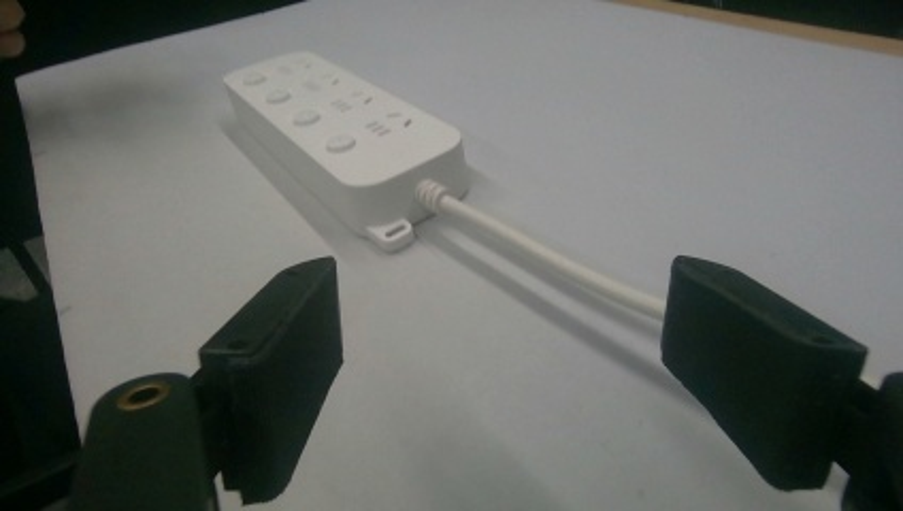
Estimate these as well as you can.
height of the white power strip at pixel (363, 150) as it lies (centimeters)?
Its top is 3.4 cm up.
